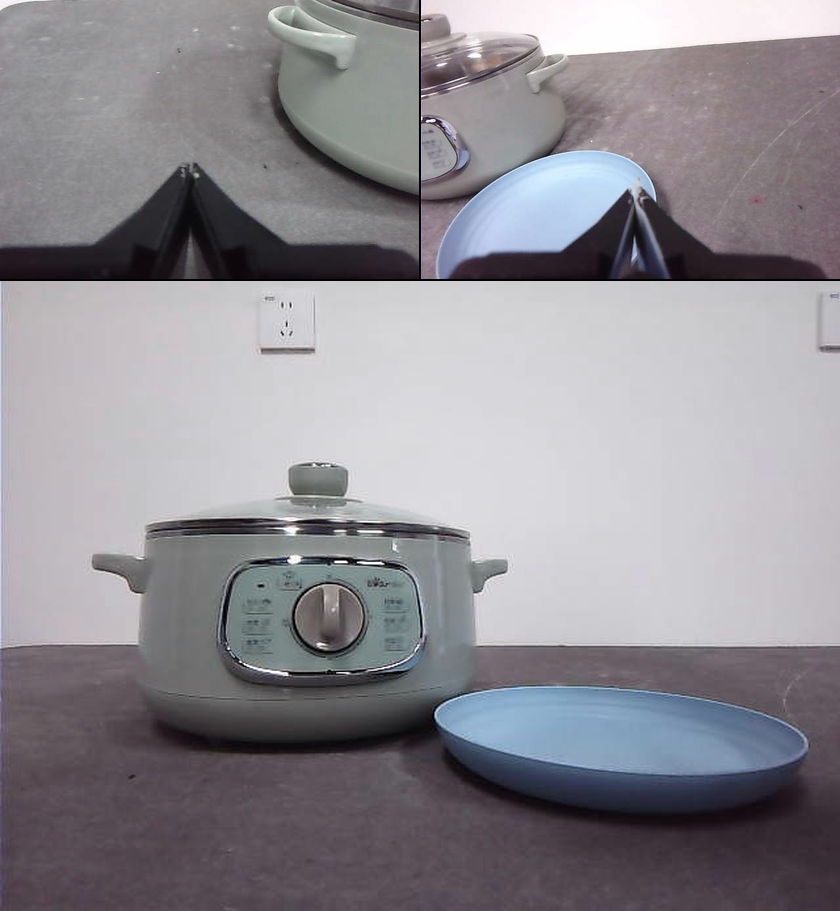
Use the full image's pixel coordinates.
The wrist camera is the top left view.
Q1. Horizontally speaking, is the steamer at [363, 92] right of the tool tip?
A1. yes

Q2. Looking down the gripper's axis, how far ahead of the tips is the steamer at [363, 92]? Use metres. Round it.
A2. ~0.12 metres

